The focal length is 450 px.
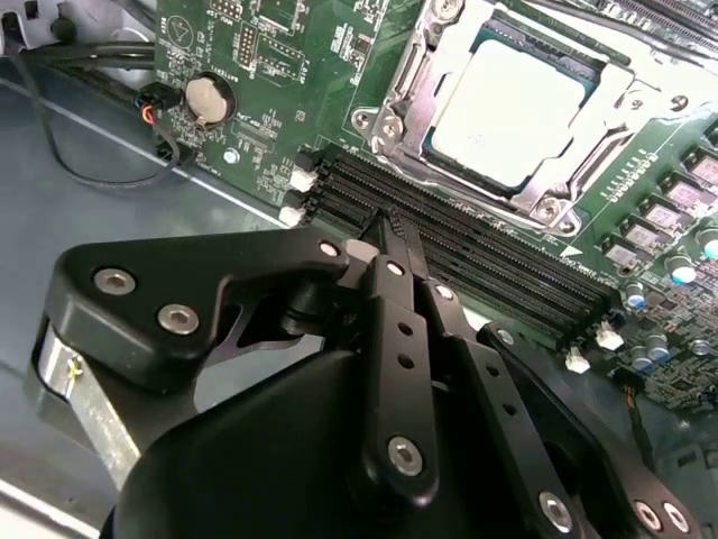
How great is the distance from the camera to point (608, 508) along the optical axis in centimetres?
8.1

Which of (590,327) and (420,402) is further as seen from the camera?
(590,327)

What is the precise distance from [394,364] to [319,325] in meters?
0.037

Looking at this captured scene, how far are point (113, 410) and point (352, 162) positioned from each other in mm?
145

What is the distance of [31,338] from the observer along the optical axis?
145 mm

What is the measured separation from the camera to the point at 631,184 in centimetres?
16.4

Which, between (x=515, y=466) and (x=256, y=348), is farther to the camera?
(x=256, y=348)

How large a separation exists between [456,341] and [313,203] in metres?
0.119

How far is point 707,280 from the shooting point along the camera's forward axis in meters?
0.177

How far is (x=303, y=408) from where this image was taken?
0.243 ft

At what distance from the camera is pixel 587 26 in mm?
138

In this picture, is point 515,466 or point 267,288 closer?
point 515,466

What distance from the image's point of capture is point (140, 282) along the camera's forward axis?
0.076 m

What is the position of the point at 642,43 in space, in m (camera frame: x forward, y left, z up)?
(0.137, -0.089, 0.069)

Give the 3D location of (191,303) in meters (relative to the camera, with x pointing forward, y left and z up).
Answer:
(0.078, 0.029, -0.007)

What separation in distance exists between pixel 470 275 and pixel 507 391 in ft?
0.402

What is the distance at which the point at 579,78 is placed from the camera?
14.4 centimetres

